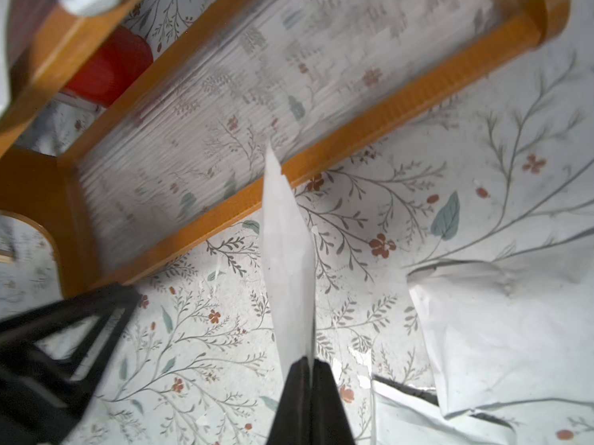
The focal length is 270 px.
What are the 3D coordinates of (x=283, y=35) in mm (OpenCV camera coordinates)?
(-12, -163, 251)

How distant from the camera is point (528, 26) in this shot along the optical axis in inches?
5.92

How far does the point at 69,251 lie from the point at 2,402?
22.8cm

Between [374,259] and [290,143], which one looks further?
[290,143]

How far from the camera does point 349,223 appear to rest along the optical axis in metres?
0.219

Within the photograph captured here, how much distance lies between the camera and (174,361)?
0.299 meters

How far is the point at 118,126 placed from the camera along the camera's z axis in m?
0.331

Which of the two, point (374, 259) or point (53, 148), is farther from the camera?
point (53, 148)

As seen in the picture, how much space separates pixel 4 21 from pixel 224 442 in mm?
318

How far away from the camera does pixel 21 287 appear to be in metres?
0.446

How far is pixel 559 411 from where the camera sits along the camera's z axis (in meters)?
0.154

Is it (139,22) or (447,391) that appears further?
(139,22)

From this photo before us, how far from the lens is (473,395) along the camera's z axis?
175 mm

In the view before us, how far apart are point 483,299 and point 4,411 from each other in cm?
27.3

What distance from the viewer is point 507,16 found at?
172 millimetres

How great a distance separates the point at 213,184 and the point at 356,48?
0.179m

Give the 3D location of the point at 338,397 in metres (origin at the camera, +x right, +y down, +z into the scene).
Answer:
(0.012, 0.047, 0.076)

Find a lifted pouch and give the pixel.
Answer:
[286,259]
